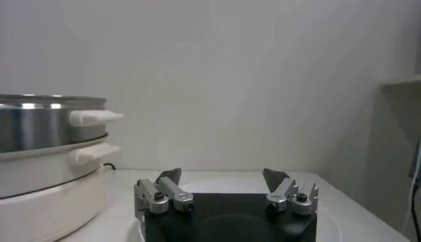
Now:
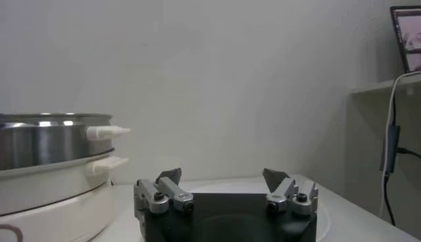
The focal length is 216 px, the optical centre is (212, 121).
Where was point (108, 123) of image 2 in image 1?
[102, 107]
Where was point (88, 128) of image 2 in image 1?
[71, 113]
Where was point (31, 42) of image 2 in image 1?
[37, 20]
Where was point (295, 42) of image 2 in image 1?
[319, 24]
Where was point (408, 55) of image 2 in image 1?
out of view
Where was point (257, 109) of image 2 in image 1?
[270, 99]
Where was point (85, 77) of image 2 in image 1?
[90, 58]
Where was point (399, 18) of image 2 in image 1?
out of view
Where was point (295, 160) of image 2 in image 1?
[308, 156]
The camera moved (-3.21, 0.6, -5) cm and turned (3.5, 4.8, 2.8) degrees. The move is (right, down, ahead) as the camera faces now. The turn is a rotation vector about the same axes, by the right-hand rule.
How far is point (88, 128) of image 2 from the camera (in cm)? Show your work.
Same point in image 1: (71, 113)
Lens distortion: small
With the camera's turn undone = (71, 113) rotated by (-3.5, -4.8, -2.8) degrees = (44, 134)
Parallax in x = 44 - 88 = -44 px
Pixels from centre = 44 - 212 = -168 px
Depth = (focal length * move right - pixels from centre * move ahead) / parallax = (216 * (-3.21) - (-168) * (-5)) / (-44) = (-693.36 - 840) / (-44) = -1533.36 / (-44) = 34.8 cm
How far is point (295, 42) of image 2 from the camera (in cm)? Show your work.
Same point in image 1: (319, 24)
Lens distortion: small
With the camera's turn undone = (319, 24) rotated by (-3.5, -4.8, -2.8) degrees = (291, 38)
Parallax in x = 291 - 295 = -4 px, too small to triangulate
Estimated depth: about 73.5 cm
